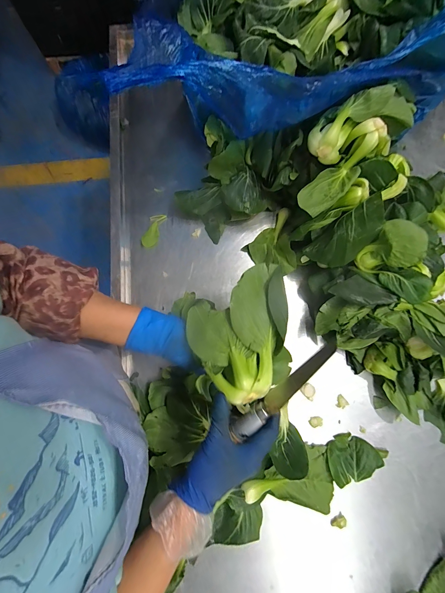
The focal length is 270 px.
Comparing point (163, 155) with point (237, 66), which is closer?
point (237, 66)

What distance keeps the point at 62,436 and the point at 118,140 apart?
0.562 metres

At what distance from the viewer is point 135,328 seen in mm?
353

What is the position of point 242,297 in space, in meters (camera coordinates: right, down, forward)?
(0.025, 0.001, 0.340)

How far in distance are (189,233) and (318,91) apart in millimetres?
290

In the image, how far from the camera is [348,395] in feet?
1.532

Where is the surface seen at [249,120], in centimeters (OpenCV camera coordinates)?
(3.4, -22.4, 34.7)

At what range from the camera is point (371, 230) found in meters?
0.385

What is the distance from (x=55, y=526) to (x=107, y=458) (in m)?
0.060

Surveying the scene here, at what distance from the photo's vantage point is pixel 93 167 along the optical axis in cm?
148.1

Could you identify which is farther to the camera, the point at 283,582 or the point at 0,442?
the point at 283,582

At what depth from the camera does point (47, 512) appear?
0.600ft

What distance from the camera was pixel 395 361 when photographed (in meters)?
0.415

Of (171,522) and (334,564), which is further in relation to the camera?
(334,564)

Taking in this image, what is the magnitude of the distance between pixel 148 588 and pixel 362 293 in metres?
0.427

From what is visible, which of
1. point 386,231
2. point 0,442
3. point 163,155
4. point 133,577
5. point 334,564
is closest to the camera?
point 0,442

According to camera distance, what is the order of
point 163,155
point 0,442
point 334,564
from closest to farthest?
point 0,442
point 334,564
point 163,155

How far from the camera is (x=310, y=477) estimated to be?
43.5cm

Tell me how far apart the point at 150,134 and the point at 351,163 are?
391 mm

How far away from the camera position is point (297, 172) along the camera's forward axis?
1.479 feet

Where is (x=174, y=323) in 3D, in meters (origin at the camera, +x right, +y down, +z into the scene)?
(-0.062, 0.035, 0.357)

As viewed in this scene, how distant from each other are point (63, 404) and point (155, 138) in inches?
20.93

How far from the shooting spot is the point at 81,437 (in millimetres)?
223
